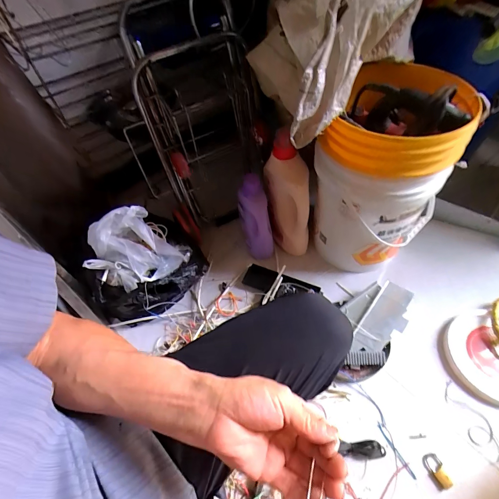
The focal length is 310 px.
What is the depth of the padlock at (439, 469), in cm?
62.6
